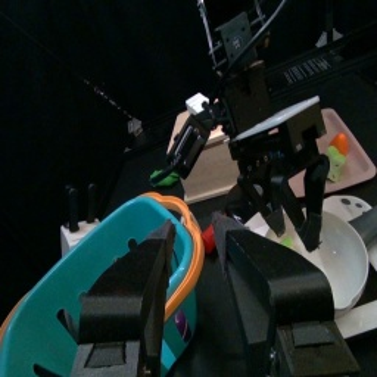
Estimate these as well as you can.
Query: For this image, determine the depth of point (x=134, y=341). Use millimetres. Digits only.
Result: 69
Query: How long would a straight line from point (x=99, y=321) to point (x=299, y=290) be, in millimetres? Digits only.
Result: 62
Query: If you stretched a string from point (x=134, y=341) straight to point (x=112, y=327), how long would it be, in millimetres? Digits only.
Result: 7
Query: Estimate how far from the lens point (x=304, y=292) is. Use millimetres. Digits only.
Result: 71
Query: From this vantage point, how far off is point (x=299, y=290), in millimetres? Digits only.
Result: 72
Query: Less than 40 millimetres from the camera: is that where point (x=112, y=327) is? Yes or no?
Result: No
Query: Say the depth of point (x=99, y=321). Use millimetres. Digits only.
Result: 69
